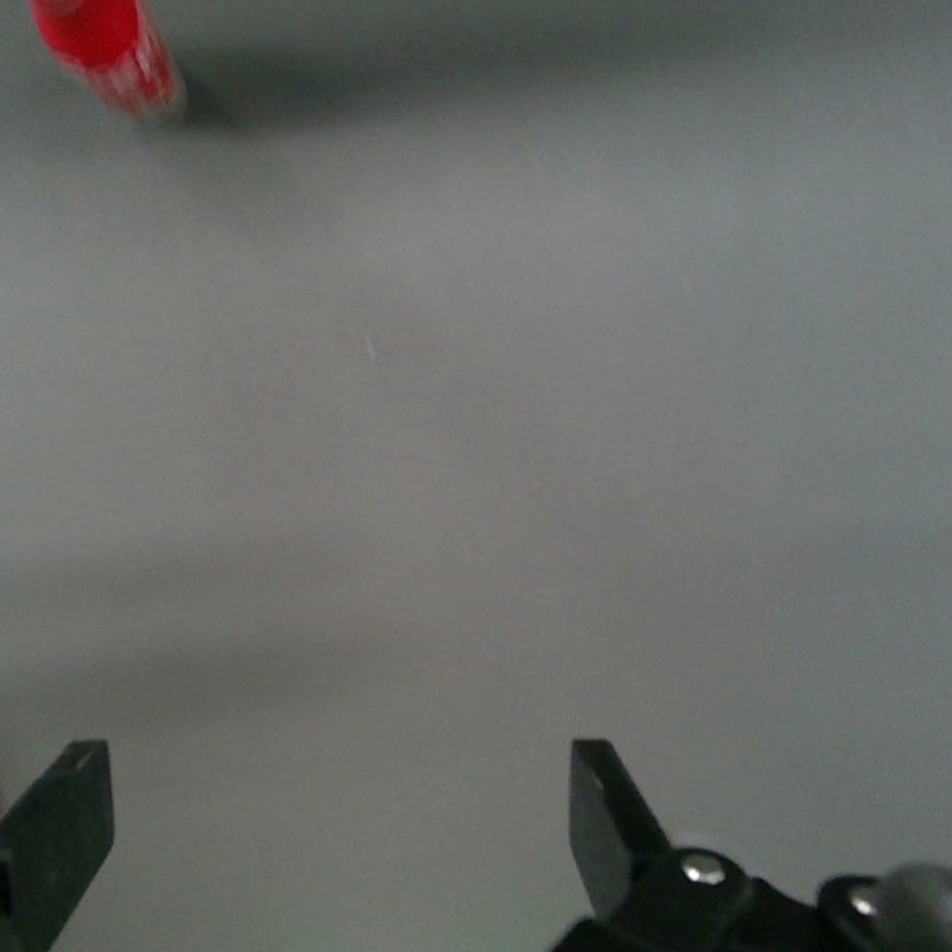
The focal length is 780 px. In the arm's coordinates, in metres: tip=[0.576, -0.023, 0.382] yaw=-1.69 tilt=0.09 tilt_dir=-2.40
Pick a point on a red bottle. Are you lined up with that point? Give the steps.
Red bottle: at (104, 41)
Going straight down, the gripper lands at: (330, 459)
Offset right in the picture ≈ -0.101 m
Offset up in the picture ≈ 0.225 m
Picture right, in the arm's axes = (cos(yaw), sin(yaw)) = (cos(-1.69), sin(-1.69)) = (-0.119, -0.993)
Picture up, in the arm's axes = (-sin(yaw), cos(yaw)) = (0.993, -0.119)
Move = offset right * picture right + offset up * picture up = -0.101 * (-0.119, -0.993) + 0.225 * (0.993, -0.119) = (0.235, 0.074) m
Goal = tip + move = (0.576, -0.023) + (0.235, 0.074) = (0.811, 0.051) m
Distance to move = sqrt(0.235^2 + 0.074^2) = 0.246 m
Lined up (within 0.02 m)? 0.246 >= 0.02, so no
